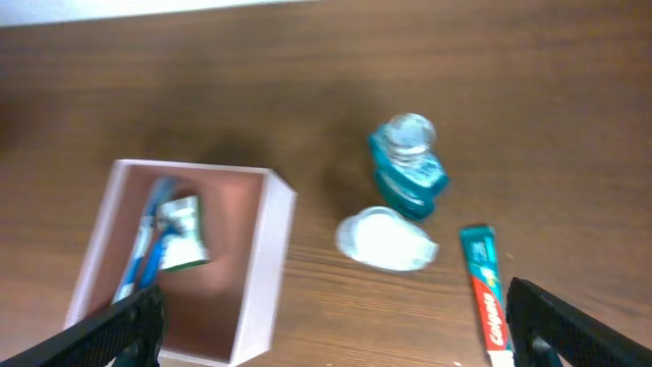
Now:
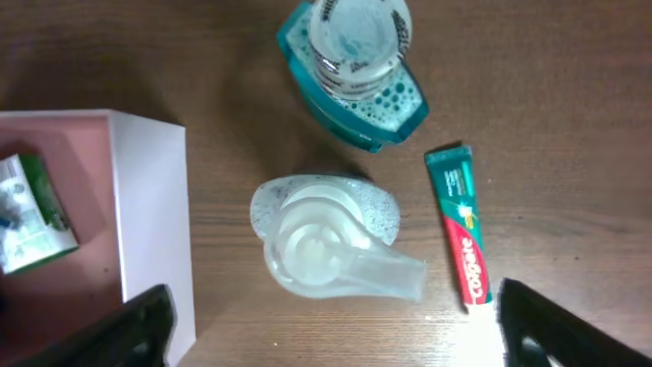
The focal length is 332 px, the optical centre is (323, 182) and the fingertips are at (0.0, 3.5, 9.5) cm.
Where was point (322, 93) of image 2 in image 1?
[390, 165]
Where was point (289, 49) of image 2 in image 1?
[375, 143]
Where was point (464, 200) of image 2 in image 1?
[486, 264]
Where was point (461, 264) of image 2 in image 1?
[484, 314]
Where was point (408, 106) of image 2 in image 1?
[436, 175]
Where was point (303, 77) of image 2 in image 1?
[380, 158]
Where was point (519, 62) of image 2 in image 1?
[529, 173]
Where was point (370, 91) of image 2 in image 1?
[413, 161]
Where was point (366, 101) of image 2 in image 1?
[411, 168]
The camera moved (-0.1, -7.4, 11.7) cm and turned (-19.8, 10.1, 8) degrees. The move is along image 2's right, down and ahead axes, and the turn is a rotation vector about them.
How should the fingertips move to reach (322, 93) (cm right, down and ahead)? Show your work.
In image 1: (390, 165)
Lens distortion: small
Without the rotation = (390, 165) rotated by (19.8, -10.1, -8) degrees = (322, 39)
Parallax in y = 39 - 93 = -54 px
Pixels from centre = 39 - 182 = -143 px
Depth = (focal length * move down - pixels from centre * move ahead) / parallax = (332 * (-7.4) - (-143) * 11.7) / (-54) = (-2456.8 - (-1673.1)) / (-54) = -783.7 / (-54) = 14.5 cm
Right of the camera = (x - centre x) * depth / focal length = (322 - 323) * 14.5 / 332 = 0.0 cm
Down from the camera = (y - centre y) * depth / focal length = (93 - 182) * 14.5 / 332 = -3.9 cm
From the fingertips = (right, down, depth) - fingertips = (0.0, -3.9, 14.5) - (0.0, 3.5, 9.5) = (0.0, -7.4, 5.0) cm
Between the fingers? no
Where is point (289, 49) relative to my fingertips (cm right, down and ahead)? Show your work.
In image 1: (375, 143)
Lens distortion: small
Without the rotation = (375, 143) rotated by (19.8, -10.1, -8) degrees = (303, 14)
Parallax in y = 14 - 49 = -35 px
Pixels from centre = 14 - 182 = -168 px
Depth = (focal length * move down - pixels from centre * move ahead) / parallax = (332 * (-7.4) - (-168) * 11.7) / (-35) = (-2456.8 - (-1965.6)) / (-35) = -491.2 / (-35) = 14.0 cm
Right of the camera = (x - centre x) * depth / focal length = (289 - 323) * 14.0 / 332 = -1.4 cm
Down from the camera = (y - centre y) * depth / focal length = (49 - 182) * 14.0 / 332 = -5.6 cm
From the fingertips = (right, down, depth) - fingertips = (-1.4, -5.6, 14.0) - (0.0, 3.5, 9.5) = (-1.4, -9.1, 4.5) cm
Between the fingers? no
